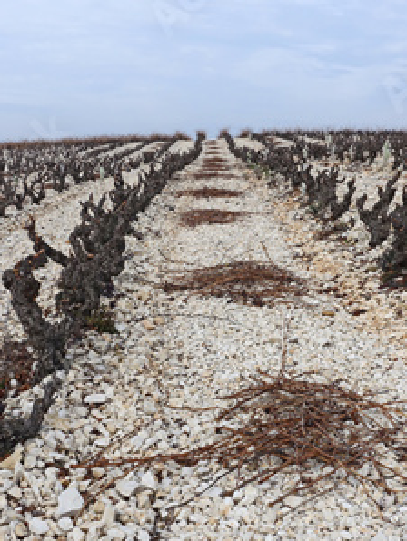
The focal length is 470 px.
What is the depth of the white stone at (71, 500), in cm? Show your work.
Edges: (70, 485), (70, 516)
Physical size ≈ 24.9 cm
Size in pixels = 516 - 485 = 31 px
Distance = focal length · physical size / size in pixels = 470 · 24.9 / 31 = 377.5 cm
